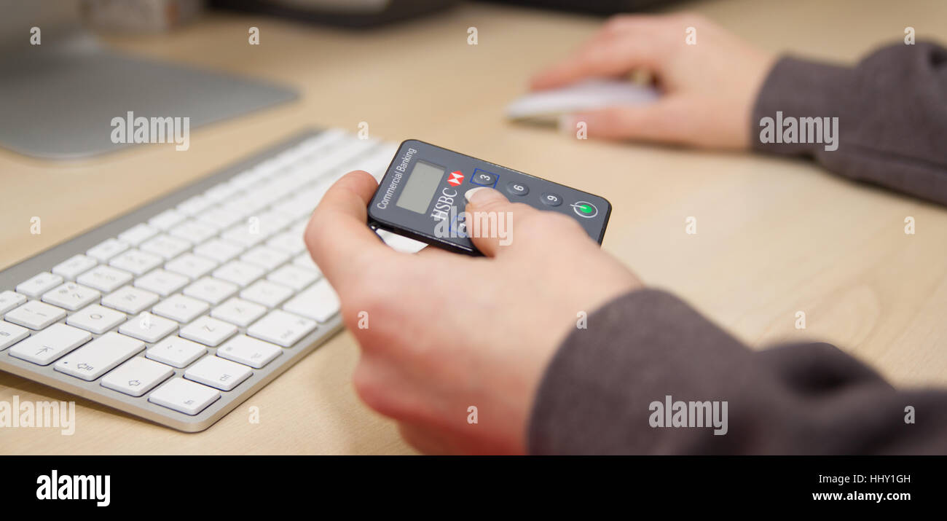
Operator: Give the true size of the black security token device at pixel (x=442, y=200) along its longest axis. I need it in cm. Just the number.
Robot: 6.5
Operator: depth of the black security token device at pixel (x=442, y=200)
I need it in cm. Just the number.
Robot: 33.3
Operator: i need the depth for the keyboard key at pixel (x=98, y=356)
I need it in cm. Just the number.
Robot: 32.4
